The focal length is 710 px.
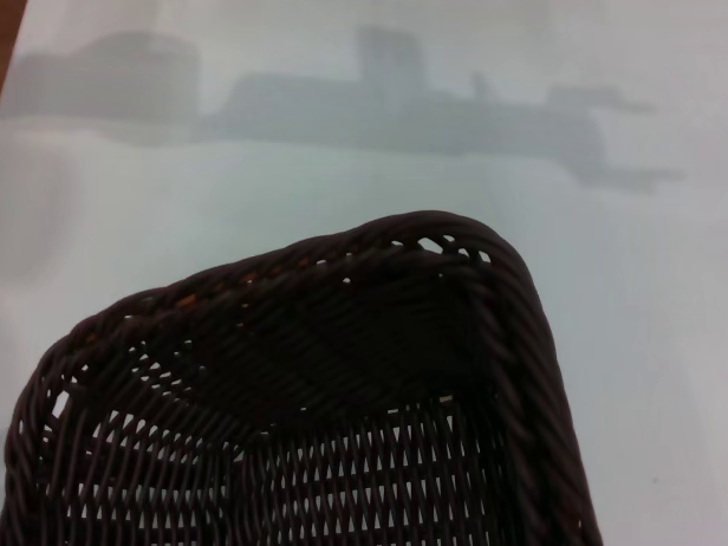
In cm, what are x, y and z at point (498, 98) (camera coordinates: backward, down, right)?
(-51.3, -12.5, 9.6)

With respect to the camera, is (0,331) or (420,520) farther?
(0,331)

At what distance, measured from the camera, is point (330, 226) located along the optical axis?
44.8 cm

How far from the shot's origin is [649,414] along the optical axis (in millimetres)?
407

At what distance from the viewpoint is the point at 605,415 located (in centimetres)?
40.4

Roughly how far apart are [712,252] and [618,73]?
15.6 centimetres

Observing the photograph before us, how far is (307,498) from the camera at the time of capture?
337 millimetres

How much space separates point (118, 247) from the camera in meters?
0.425

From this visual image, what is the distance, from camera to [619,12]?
0.569 meters

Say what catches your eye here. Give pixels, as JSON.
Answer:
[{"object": "black basket", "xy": [344, 335]}]

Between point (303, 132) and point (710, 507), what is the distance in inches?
12.98

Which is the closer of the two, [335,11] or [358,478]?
[358,478]

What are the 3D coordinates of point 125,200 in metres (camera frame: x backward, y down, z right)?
(-0.441, -0.044, -0.145)

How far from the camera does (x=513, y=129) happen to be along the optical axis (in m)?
0.501

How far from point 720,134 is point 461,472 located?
0.342 m

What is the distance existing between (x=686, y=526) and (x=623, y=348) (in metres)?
0.103

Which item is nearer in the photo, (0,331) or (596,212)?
(0,331)

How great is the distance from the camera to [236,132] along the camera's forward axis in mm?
475
